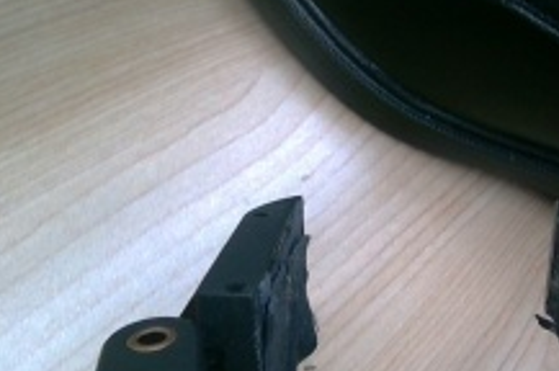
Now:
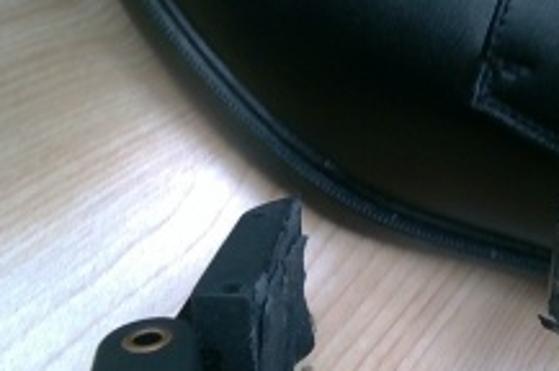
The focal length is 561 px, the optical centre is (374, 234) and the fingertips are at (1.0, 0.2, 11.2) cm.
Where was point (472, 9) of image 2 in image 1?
out of view
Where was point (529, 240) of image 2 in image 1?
[546, 144]
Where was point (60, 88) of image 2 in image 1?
out of view
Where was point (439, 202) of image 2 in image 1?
[469, 103]
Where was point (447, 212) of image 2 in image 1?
[475, 114]
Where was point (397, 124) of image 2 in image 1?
[438, 26]
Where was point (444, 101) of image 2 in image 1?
[479, 2]
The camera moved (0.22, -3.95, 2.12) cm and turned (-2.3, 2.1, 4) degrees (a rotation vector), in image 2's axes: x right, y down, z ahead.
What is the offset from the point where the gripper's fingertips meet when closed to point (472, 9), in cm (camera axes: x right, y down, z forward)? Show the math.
Match in image 1: out of view, so can't triangulate
Depth ≈ 12.1 cm
Right of the camera = (x − centre x) × depth ÷ focal length = (472 − 374) × 12.1 ÷ 561 = 2.1 cm
Down from the camera = (y − centre y) × depth ÷ focal length = (9 − 234) × 12.1 ÷ 561 = -4.9 cm
Offset = (right, down, depth) − fingertips = (2.1, -4.9, 12.1) − (1.0, 0.2, 11.2) = (1.1, -5.1, 0.9) cm
Between the fingers? no
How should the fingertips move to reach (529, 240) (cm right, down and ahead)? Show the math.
Match in image 1: (546, 144)
Lens distortion: small
With the camera's turn undone = (546, 144) rotated by (2.3, -2.1, -4) degrees = (518, 111)
Disparity in y = 111 − 240 = -129 px
Pixels from centre = 111 − 234 = -123 px
Depth = (focal length × move down − pixels from centre × move ahead) ÷ disparity = (561 × (-3.95) − (-123) × 2.12) ÷ (-129) = (-2215.95 − (-260.76)) ÷ (-129) = -1955.19 ÷ (-129) = 15.2 cm
Right of the camera = (x − centre x) × depth ÷ focal length = (529 − 374) × 15.2 ÷ 561 = 4.2 cm
Down from the camera = (y − centre y) × depth ÷ focal length = (240 − 234) × 15.2 ÷ 561 = 0.2 cm
Offset = (right, down, depth) − fingertips = (4.2, 0.2, 15.2) − (1.0, 0.2, 11.2) = (3.2, 0.0, 4.0) cm
Between the fingers? no
